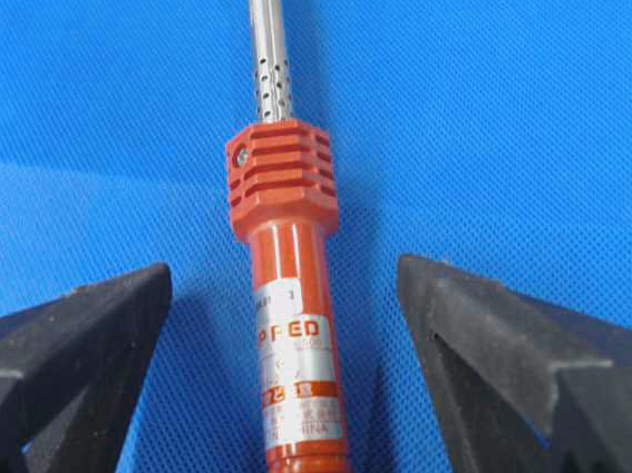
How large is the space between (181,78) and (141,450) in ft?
0.320

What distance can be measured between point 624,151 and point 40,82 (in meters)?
0.153

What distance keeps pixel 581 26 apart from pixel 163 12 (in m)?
0.113

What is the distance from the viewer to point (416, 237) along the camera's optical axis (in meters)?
0.167

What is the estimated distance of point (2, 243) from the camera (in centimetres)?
17.7

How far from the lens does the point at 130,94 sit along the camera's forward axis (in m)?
0.194

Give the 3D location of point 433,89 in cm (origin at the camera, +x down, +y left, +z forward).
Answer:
(-3.7, -3.0, 18.5)

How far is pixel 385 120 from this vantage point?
7.18 inches

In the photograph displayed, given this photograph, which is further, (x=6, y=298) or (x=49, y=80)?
(x=49, y=80)

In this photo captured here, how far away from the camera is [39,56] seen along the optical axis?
204 mm

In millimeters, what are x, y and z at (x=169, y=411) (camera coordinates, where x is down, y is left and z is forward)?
(37, 31, 152)

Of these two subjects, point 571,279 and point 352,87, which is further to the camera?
point 352,87

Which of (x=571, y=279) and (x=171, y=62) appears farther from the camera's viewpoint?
(x=171, y=62)

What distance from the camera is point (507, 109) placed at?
0.592ft

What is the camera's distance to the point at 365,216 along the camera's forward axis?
0.170m

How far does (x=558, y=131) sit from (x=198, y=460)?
113mm

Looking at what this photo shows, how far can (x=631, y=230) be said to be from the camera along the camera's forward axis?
0.163 metres

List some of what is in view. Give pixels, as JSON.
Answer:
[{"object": "perforated silver shaft", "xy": [270, 53]}]
